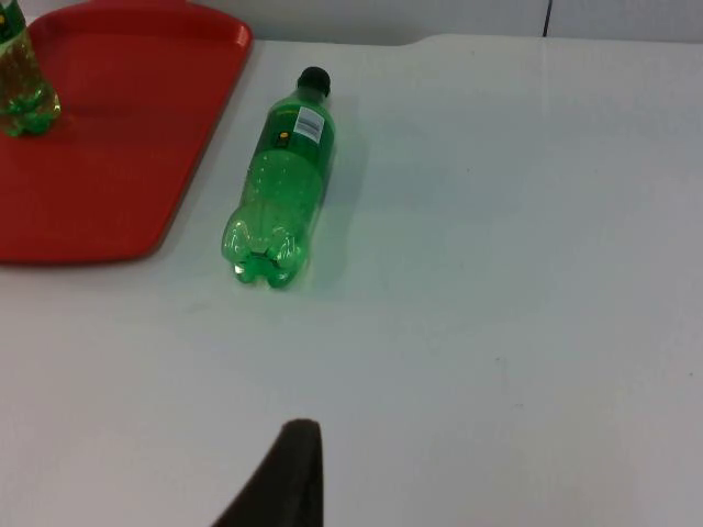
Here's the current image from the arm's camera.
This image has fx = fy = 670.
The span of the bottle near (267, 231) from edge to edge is 6.2 centimetres.
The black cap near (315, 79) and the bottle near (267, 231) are 20.8 centimetres apart.
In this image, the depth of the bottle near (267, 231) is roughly 48.3 centimetres.
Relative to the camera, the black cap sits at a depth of 62.3 centimetres.
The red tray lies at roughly 70.2 centimetres from the camera.
